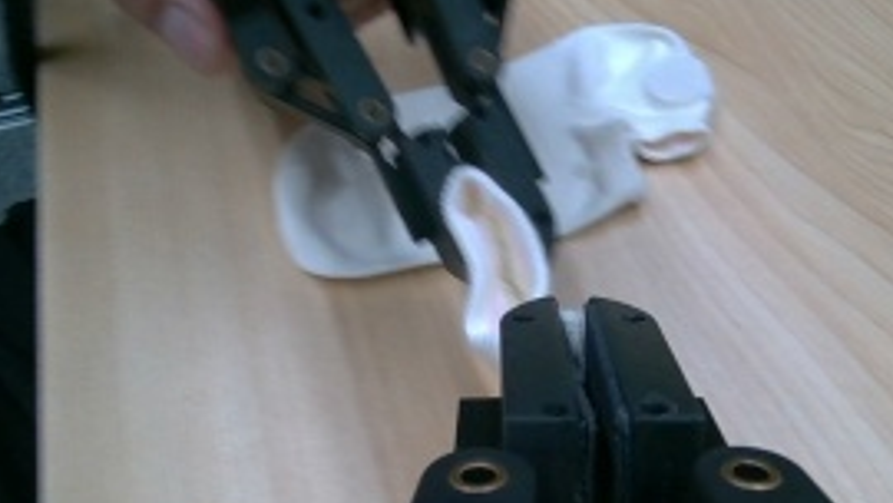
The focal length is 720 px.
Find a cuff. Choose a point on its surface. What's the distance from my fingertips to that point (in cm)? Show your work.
Where the fingertips would meet: at (571, 349), depth ≈ 11.2 cm
Cuff: at (501, 253), depth ≈ 16.1 cm
Forward = object depth - fingertip depth = 16.1 - 11.2 = 4.9 cm
Right of the fingertips ≈ -1.2 cm
Down from the fingertips ≈ -1.9 cm
Distance = √(forward² + right² + down²) = √(4.9² + (-1.2)² + (-1.9)²) = 5.4 cm
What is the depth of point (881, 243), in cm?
22.9
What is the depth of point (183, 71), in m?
0.279
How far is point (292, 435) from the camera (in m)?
0.193
